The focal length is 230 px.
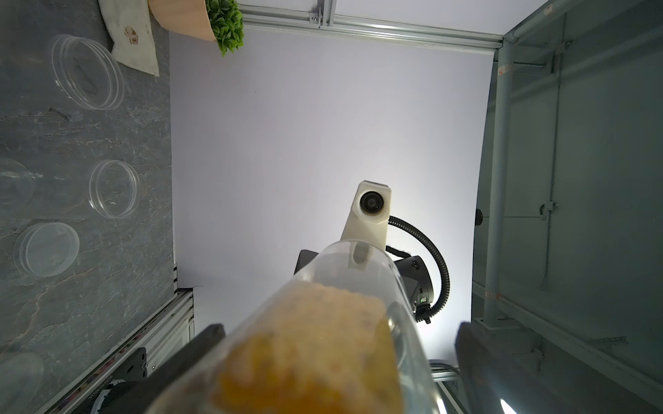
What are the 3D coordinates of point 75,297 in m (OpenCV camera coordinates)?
(-0.372, 0.126, 0.333)

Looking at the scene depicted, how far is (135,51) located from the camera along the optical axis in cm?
43.2

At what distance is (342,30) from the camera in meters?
0.65

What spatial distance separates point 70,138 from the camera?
32.1 centimetres

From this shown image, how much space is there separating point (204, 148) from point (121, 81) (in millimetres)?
246

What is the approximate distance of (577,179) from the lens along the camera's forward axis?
7.152 feet

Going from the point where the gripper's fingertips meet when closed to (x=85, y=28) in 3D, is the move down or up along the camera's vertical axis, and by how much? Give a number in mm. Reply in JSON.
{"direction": "up", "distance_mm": 290}

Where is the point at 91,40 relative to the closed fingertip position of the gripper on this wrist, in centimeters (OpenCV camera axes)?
(-36.5, -28.2, 25.4)

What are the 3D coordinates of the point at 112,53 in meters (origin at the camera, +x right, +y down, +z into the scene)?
(-0.368, -0.234, 0.384)

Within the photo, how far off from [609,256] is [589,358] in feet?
2.86

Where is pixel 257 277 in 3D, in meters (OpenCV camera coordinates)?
(-0.232, 0.210, 0.706)

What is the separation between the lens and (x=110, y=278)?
0.39 m

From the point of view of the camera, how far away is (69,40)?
314 millimetres

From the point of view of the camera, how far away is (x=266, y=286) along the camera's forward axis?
0.71 meters

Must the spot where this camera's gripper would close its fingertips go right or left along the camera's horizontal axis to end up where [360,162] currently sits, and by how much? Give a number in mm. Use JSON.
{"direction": "right", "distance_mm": 81}

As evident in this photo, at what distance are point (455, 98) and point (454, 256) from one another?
48.2 centimetres

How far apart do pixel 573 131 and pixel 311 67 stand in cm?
284.6

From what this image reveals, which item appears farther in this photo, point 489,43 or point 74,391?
point 489,43

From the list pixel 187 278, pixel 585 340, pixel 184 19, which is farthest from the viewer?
pixel 585 340

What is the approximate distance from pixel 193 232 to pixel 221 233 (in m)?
0.08

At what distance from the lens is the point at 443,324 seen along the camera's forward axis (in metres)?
0.80

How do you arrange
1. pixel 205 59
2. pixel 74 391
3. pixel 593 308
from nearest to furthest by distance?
pixel 74 391, pixel 205 59, pixel 593 308

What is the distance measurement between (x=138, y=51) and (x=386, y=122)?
59.6cm

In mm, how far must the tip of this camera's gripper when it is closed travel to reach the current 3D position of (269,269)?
659

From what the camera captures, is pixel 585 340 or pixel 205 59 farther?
pixel 585 340

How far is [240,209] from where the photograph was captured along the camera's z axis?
678 mm

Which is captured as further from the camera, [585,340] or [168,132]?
[585,340]
